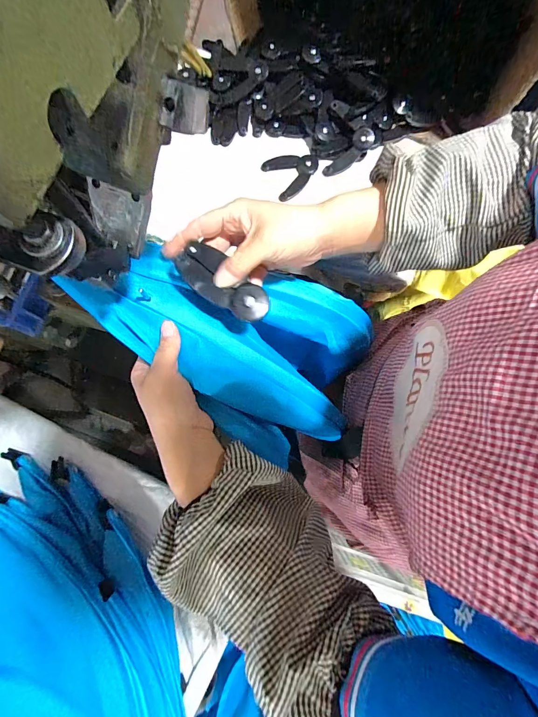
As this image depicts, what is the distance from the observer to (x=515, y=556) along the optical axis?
0.159 metres

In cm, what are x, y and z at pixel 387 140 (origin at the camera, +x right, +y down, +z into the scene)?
(20.3, -37.3, 57.5)

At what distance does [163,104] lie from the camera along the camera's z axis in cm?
17.1

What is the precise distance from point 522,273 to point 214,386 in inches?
9.54

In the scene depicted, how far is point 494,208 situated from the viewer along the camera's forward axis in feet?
0.954

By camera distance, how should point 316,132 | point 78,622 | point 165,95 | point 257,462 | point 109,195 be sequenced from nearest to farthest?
point 165,95 → point 109,195 → point 257,462 → point 78,622 → point 316,132

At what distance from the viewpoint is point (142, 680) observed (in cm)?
36.9

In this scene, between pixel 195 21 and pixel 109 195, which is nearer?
pixel 109 195

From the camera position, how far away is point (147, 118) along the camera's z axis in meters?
0.167

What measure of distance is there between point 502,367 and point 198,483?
224 millimetres

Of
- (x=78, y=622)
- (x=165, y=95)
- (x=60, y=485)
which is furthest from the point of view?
(x=60, y=485)

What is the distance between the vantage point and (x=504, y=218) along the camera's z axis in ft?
0.945

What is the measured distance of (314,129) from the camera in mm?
555

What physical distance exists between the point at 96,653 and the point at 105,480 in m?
0.192

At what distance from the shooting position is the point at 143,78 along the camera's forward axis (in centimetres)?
15.4

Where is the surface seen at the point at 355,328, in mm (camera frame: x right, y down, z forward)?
(108, -37, 424)

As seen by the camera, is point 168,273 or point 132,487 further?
point 132,487

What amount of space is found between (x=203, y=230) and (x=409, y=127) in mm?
486

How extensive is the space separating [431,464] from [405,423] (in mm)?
69

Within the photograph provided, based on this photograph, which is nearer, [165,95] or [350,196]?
[165,95]

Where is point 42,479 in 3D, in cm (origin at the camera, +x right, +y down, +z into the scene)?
(-30.4, 16.2, 45.1)

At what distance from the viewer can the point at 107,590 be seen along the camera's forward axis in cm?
40.3

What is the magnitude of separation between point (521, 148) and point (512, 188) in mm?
32
